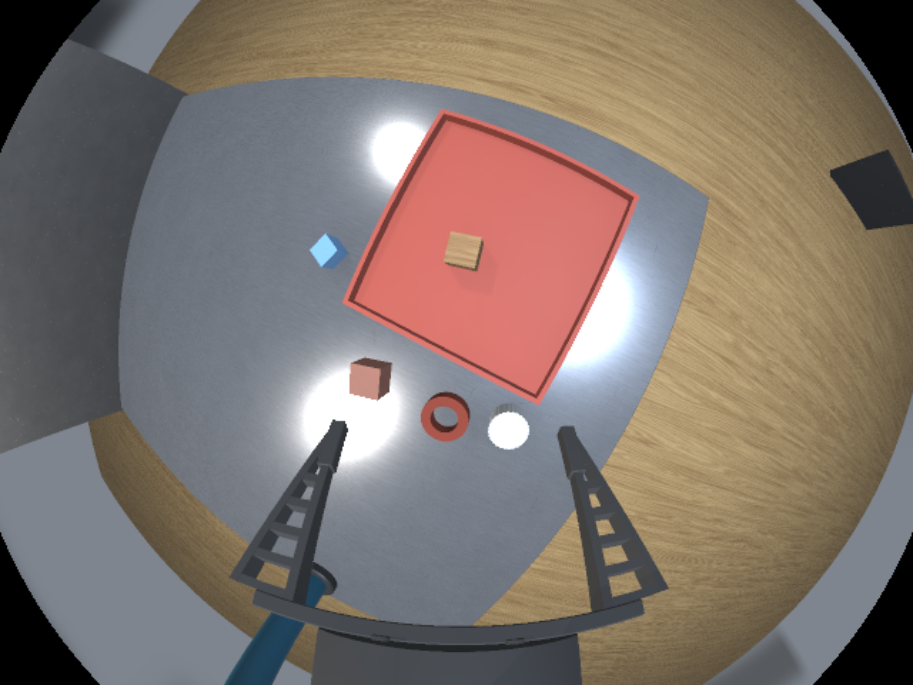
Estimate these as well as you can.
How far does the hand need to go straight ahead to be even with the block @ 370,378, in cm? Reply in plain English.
Looking down the gripper's axis, the fingertips are behind the block @ 370,378 by 15.7 cm.
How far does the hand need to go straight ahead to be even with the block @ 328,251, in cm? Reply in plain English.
Looking down the gripper's axis, the fingertips are behind the block @ 328,251 by 24.1 cm.
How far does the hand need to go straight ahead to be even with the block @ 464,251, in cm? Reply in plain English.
Looking down the gripper's axis, the fingertips are behind the block @ 464,251 by 21.2 cm.
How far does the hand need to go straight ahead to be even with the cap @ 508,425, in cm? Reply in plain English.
Looking down the gripper's axis, the fingertips are behind the cap @ 508,425 by 12.2 cm.
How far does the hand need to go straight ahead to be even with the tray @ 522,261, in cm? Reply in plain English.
Looking down the gripper's axis, the fingertips are behind the tray @ 522,261 by 23.0 cm.
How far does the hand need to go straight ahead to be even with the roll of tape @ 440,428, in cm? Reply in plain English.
Looking down the gripper's axis, the fingertips are behind the roll of tape @ 440,428 by 13.9 cm.
